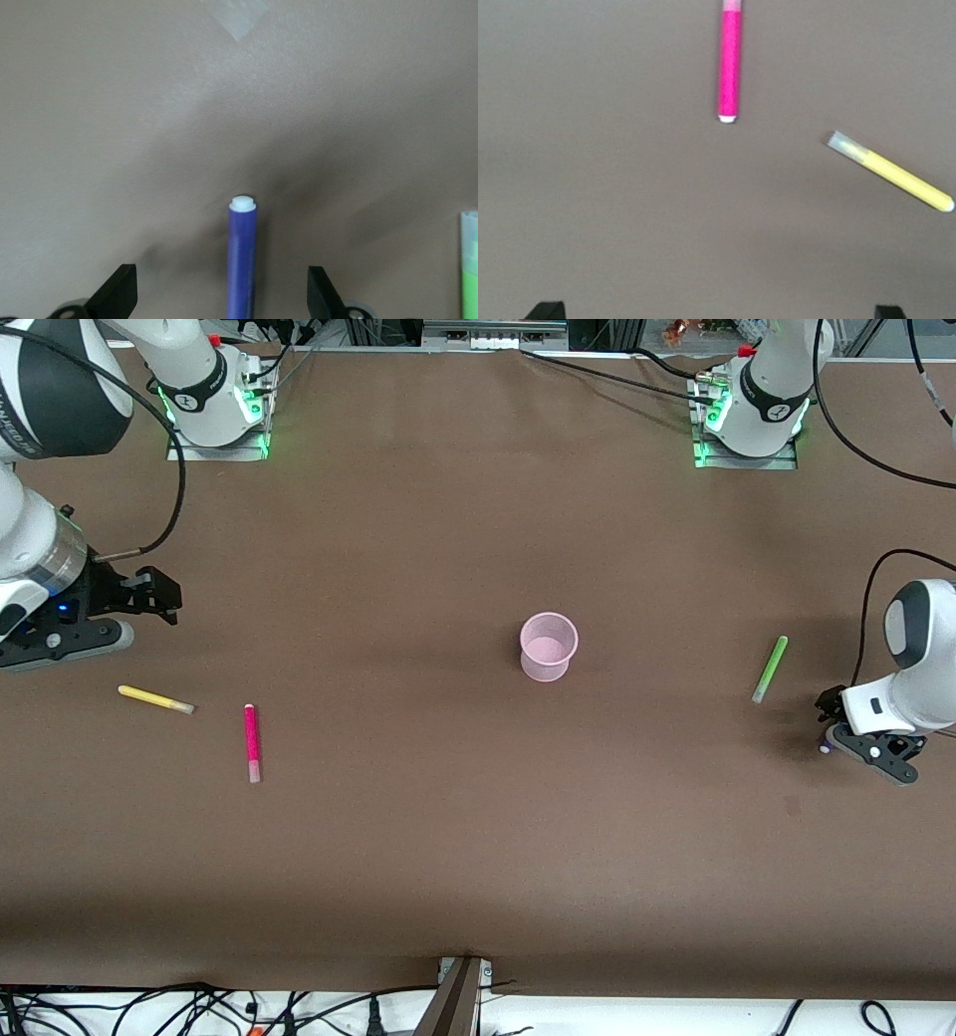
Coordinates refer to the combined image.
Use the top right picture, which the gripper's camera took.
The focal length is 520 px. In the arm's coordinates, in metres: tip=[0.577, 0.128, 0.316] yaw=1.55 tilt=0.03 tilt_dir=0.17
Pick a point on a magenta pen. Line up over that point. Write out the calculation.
Magenta pen: at (728, 62)
Spot straight below the gripper: (743, 141)
Gap right in the image ≈ -0.011 m
Gap up in the image ≈ 0.072 m
Image right, in the arm's axes = (cos(yaw), sin(yaw)) = (cos(1.55), sin(1.55)) = (0.021, 1.000)
Image up, in the arm's axes = (-sin(yaw), cos(yaw)) = (-1.000, 0.021)
Move = gap right × image right + gap up × image up = -0.011 × (0.021, 1.000) + 0.072 × (-1.000, 0.021) = (-0.072, -0.009) m
Target = tip + move = (0.577, 0.128) + (-0.072, -0.009) = (0.505, 0.119) m
Distance to move = √((-0.072)² + (-0.009)²) = 0.073 m
Lined up before the move (within 0.02 m)? 0.073 ≥ 0.02, so no
